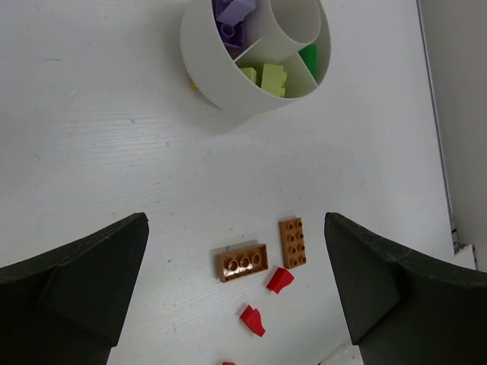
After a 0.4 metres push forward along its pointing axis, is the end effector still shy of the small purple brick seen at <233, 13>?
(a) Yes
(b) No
b
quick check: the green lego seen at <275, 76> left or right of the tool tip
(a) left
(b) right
b
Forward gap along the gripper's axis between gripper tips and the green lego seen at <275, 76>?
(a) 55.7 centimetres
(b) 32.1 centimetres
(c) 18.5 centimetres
c
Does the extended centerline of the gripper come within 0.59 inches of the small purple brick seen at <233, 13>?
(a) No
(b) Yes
a
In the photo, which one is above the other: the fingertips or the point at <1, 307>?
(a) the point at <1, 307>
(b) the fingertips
b
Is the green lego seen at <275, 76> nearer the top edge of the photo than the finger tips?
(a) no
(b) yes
b
